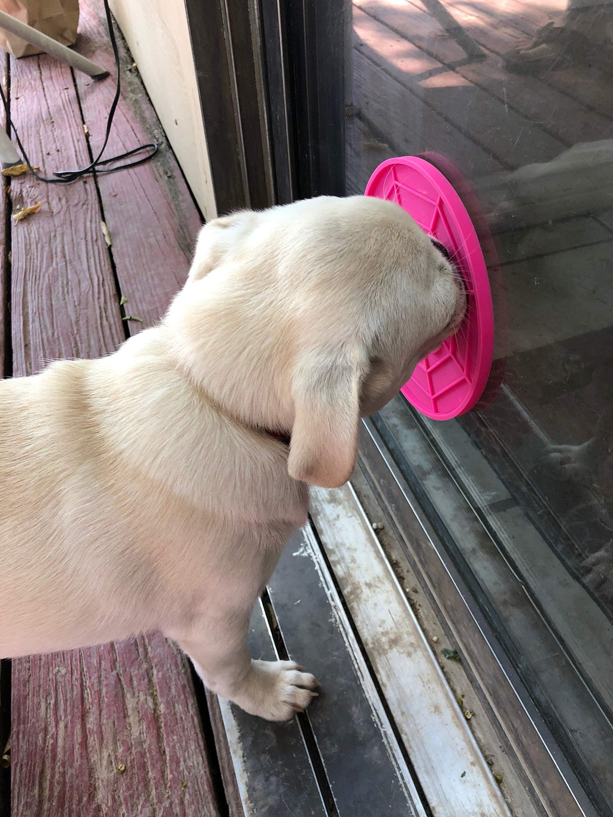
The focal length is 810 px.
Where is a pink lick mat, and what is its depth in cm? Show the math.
Pixel: (460, 239)
Opposite edges: (421, 158), (465, 411)
Apparent span = √((465 − 421)² + (411 − 158)²) = 257 px
Physical span ≈ 19.0 cm
Depth = focal length × physical span / apparent span = 810 × 19.0 / 257 = 59.9 cm
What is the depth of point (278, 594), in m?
0.731
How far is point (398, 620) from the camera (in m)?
0.710
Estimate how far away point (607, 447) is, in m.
0.494
